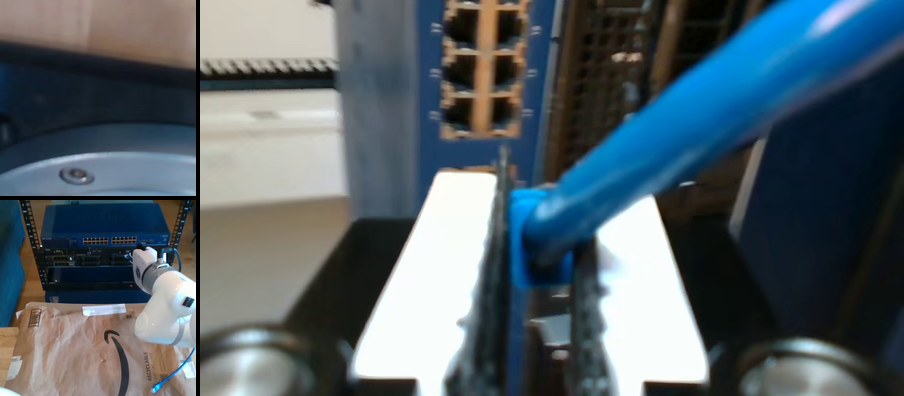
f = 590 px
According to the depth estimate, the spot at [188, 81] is 125mm from the camera.
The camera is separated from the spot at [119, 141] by 134mm.
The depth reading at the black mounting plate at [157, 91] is 126mm.
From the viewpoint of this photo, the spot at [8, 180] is 148mm away.
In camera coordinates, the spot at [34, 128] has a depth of 142mm.
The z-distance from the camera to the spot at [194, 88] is 125mm.
